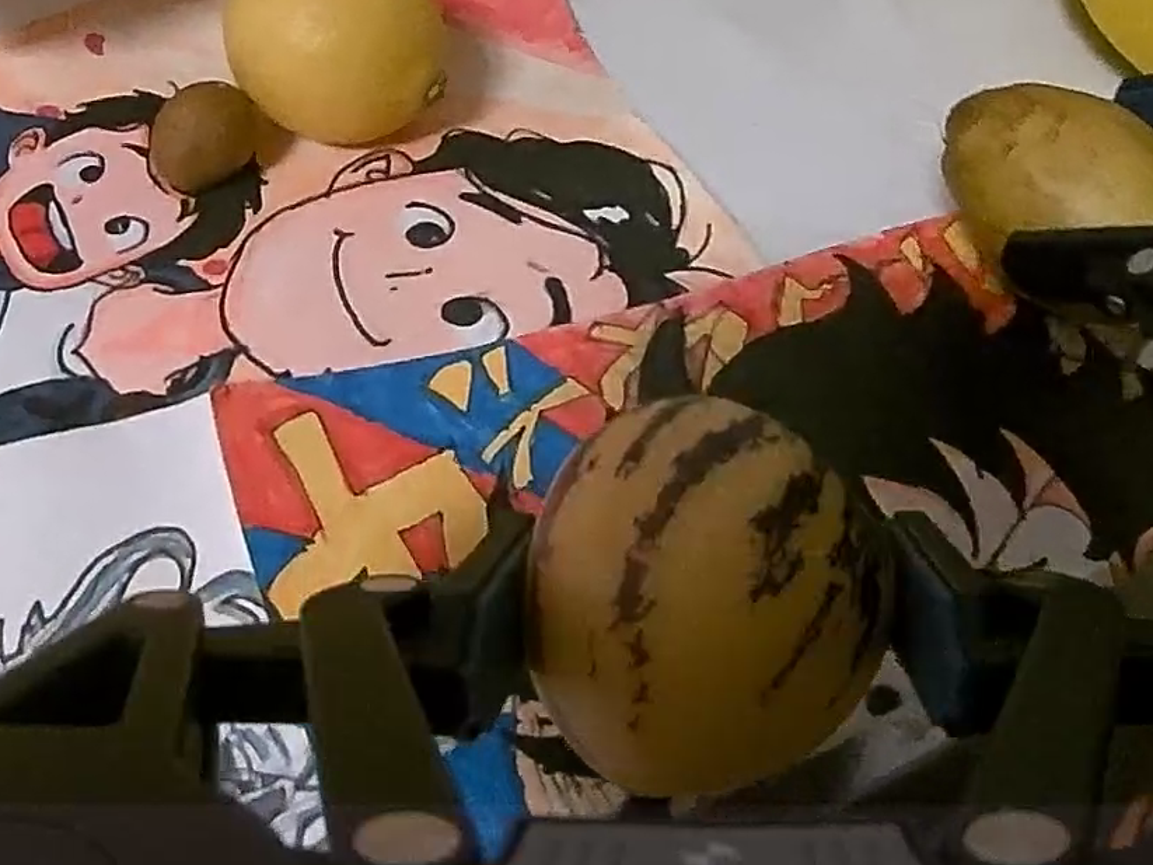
1. Hey, quick one: which is bigger in the real world, the small brown round fruit at x=208, y=126 or the yellow lemon-like fruit at x=332, y=31? Return JSON.
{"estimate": "yellow lemon-like fruit"}
2. Considering the gripper fingers open to 2.5cm, is the striped melon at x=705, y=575 too wide to fit between them? Return JSON.
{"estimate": true}
3. In terms of the image's left and right, which way does the small brown round fruit at x=208, y=126 go to reach the striped melon? Return JSON.
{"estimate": "right"}
4. The yellow lemon-like fruit at x=332, y=31 is where the striped melon needs to go. Does it have to move closer to the camera or farther from the camera? Return JSON.
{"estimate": "farther"}
